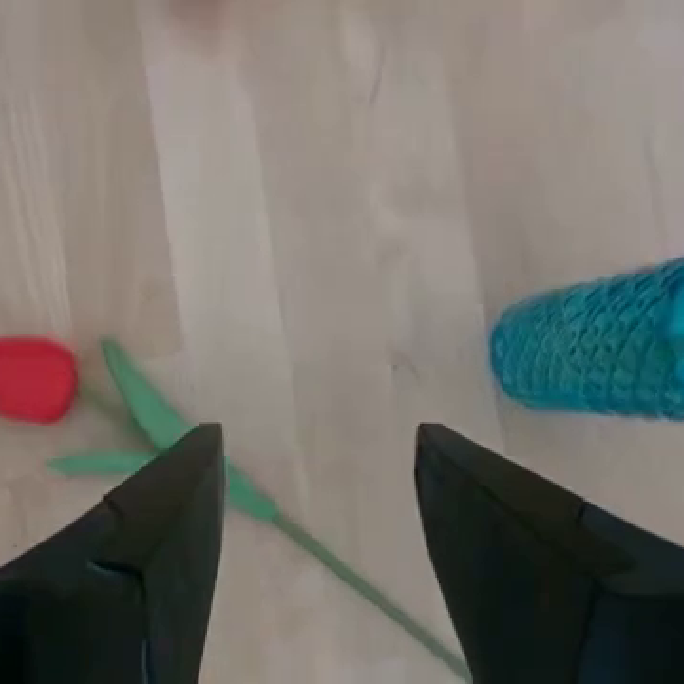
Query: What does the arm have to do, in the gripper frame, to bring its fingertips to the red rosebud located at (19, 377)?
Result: 10.8 cm left, 4.2 cm down and 12.9 cm forward.
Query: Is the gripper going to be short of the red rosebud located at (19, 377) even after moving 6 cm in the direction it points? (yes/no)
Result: Yes.
